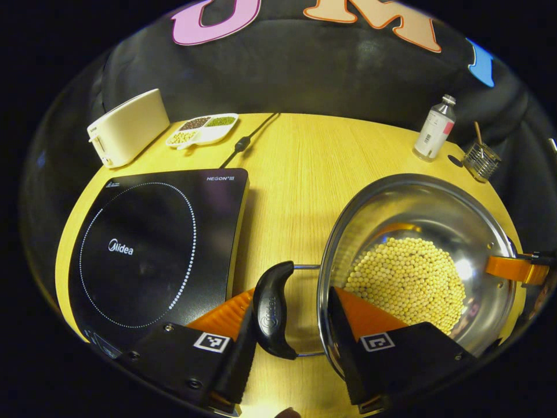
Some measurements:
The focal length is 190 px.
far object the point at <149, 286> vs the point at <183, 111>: The point at <183, 111>
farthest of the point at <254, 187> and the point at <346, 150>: The point at <346, 150>
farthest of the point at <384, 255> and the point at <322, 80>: The point at <322, 80>
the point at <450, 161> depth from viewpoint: 31.7 centimetres
